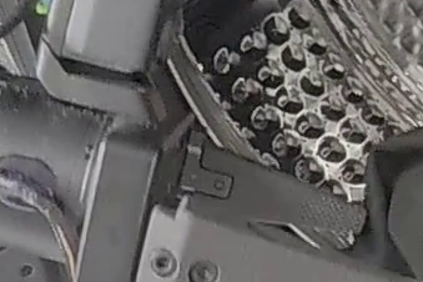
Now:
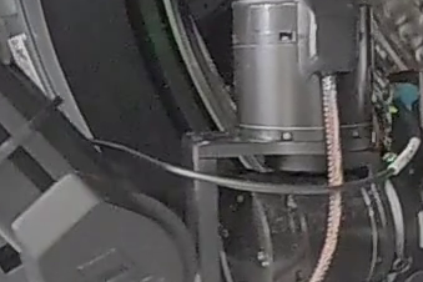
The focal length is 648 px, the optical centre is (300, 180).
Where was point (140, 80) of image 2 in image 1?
hidden
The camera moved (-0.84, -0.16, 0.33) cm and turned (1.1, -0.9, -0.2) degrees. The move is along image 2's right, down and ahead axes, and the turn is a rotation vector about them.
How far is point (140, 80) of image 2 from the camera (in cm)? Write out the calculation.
Match in image 1: hidden, so can't triangulate
Depth by eye ≈ 33.3 cm
